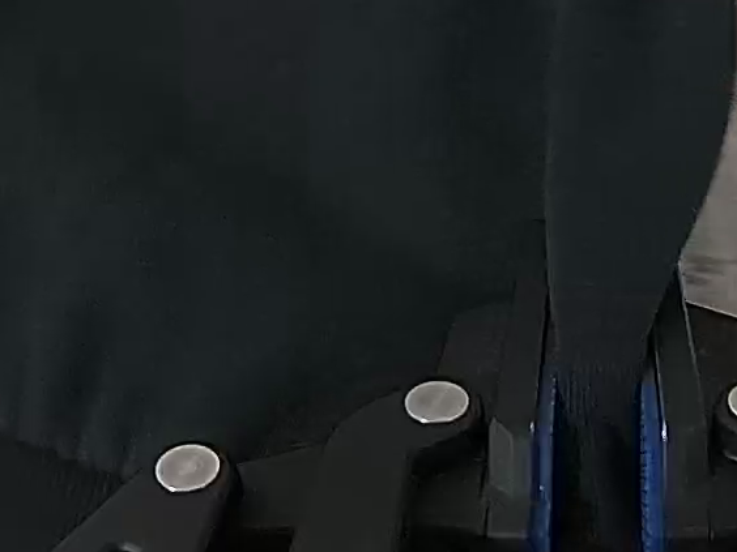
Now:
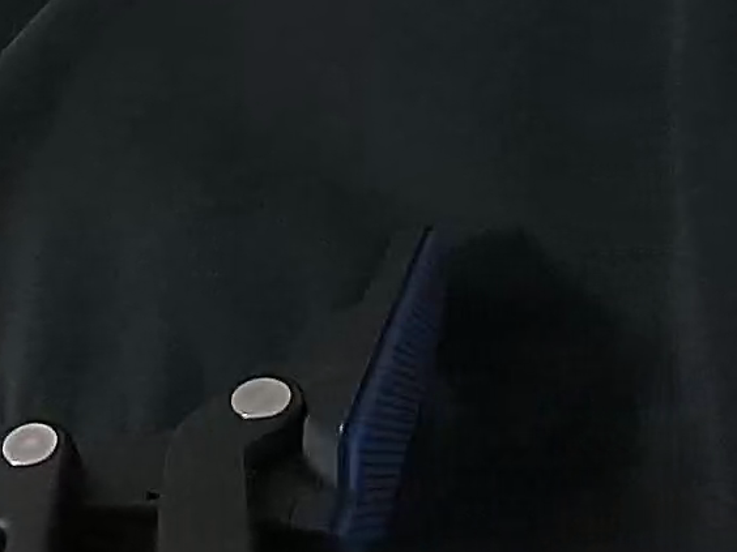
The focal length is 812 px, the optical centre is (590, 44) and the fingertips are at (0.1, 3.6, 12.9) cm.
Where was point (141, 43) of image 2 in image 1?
[64, 26]
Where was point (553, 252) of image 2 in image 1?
[427, 245]
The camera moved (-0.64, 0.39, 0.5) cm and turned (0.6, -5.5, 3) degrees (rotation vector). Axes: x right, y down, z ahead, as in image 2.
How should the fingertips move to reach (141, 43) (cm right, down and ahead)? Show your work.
Match in image 1: (64, 26)
Lens distortion: too large to triangulate
Depth by eye ≈ 16.0 cm
Right of the camera ≈ -9.9 cm
Down from the camera ≈ 0.0 cm
From the fingertips = (right, down, depth) − fingertips = (-9.9, 0.0, 16.0) − (0.1, 3.6, 12.9) = (-10.0, -3.6, 3.1) cm
Between the fingers? no
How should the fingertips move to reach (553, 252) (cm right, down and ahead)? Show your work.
Match in image 1: (427, 245)
Lens distortion: too large to triangulate
Depth by eye ≈ 11.8 cm
Right of the camera = (x − centre x) × depth ÷ focal length = (553 − 590) × 11.8 ÷ 812 = -0.5 cm
Down from the camera = (y − centre y) × depth ÷ focal length = (252 − 44) × 11.8 ÷ 812 = 3.0 cm
From the fingertips = (right, down, depth) − fingertips = (-0.5, 3.0, 11.8) − (0.1, 3.6, 12.9) = (-0.6, -0.6, -1.1) cm
Between the fingers? yes
